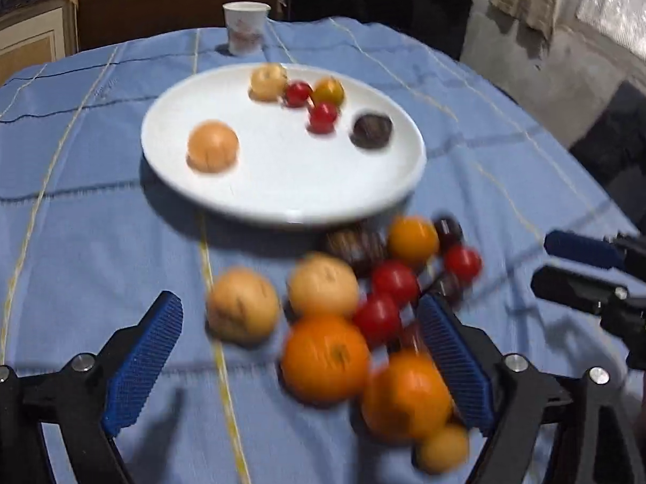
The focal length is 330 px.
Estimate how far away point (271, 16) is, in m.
1.209
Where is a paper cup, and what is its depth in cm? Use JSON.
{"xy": [243, 17], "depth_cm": 43.1}
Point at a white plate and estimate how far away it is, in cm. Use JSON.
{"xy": [290, 176], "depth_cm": 27.3}
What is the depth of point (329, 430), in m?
0.145
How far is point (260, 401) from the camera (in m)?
0.154
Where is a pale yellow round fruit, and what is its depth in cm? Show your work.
Position in the image: (243, 303)
Opposite edges: (210, 291), (276, 324)
Span in pixels = sqrt((276 - 210)**2 + (324 - 291)**2) = 74 px
Real span ~ 3.9 cm
Distance = focal length * real span / span in pixels = 330 * 3.9 / 74 = 17.4 cm
